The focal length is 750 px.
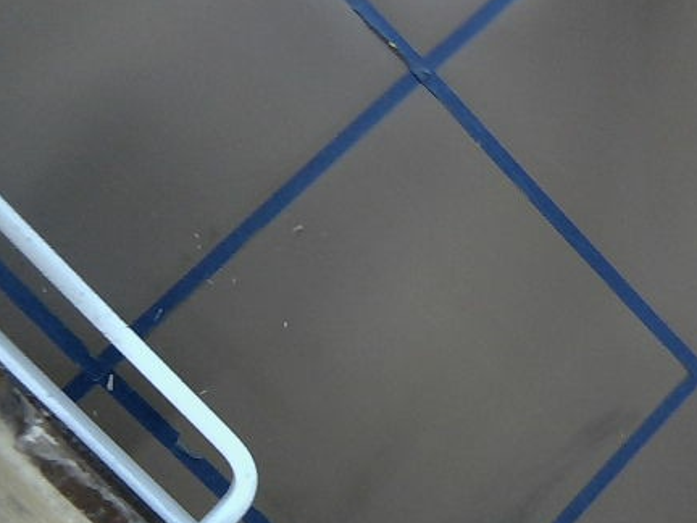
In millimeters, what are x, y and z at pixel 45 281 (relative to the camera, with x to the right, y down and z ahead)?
(-154, 10, 385)

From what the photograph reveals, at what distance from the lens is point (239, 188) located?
0.41 m

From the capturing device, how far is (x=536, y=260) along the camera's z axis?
428 millimetres

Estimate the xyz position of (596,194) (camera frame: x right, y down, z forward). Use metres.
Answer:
(0.144, -0.039, 0.437)

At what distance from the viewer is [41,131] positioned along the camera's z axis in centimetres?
39.2

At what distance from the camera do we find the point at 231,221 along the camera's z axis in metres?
0.40

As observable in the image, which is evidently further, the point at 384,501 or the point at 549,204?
the point at 549,204

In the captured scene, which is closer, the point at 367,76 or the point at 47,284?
the point at 47,284

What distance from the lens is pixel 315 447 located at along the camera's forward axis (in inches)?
15.72

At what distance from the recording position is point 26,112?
0.39m

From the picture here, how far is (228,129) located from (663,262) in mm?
262

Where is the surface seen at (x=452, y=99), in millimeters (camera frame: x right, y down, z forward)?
(59, -91, 428)

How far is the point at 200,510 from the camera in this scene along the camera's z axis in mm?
388

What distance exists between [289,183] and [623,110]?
20.2 cm

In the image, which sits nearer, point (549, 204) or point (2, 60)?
point (2, 60)

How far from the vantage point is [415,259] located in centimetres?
41.7

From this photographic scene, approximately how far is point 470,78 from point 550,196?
81 millimetres

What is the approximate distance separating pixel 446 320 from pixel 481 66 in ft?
0.48

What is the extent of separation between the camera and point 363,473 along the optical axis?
40.2cm

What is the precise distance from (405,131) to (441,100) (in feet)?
0.09

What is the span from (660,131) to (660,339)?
0.405ft
